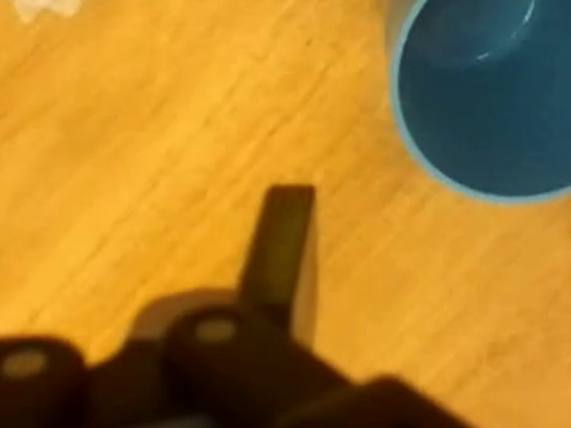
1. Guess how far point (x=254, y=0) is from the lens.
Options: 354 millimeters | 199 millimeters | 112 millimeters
354 millimeters
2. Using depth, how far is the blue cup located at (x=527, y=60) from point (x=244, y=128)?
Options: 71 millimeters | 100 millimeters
100 millimeters
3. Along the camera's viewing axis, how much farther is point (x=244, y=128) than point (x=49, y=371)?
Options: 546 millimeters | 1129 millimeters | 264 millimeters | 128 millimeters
264 millimeters
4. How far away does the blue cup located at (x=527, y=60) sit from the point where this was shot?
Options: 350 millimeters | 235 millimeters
350 millimeters
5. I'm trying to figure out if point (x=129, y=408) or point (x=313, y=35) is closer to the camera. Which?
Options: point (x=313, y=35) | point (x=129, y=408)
point (x=129, y=408)
